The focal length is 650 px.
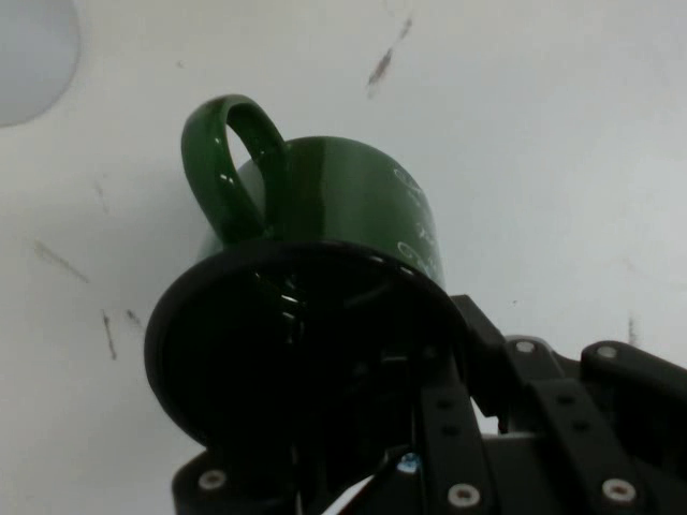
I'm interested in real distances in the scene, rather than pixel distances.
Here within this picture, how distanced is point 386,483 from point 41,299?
33.6 centimetres

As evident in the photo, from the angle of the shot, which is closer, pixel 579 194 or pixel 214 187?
pixel 214 187

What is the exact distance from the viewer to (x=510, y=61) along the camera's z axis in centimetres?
35.7

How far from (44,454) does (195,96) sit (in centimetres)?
23.2

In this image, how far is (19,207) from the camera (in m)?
0.386

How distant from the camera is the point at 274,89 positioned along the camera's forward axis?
0.369 m

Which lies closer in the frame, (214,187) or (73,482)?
(214,187)

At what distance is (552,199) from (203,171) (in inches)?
10.06

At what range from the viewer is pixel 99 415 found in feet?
1.270

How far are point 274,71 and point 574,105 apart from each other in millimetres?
167

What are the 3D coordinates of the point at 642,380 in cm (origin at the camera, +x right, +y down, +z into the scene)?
(6.2, 2.6, 13.6)

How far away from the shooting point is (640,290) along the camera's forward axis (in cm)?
35.7

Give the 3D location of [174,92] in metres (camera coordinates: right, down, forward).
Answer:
(-0.097, -0.094, 0.375)

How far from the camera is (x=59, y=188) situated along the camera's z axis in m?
0.383

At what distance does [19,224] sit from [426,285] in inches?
12.42

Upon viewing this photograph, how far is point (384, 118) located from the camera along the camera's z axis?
36.5cm

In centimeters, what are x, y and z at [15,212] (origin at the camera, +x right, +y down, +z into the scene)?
(-19.3, -2.6, 38.6)

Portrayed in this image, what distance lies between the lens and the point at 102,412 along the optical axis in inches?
15.23

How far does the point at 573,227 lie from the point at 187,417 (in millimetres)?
254

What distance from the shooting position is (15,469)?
1.294 feet

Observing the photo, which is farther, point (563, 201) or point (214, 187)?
point (563, 201)
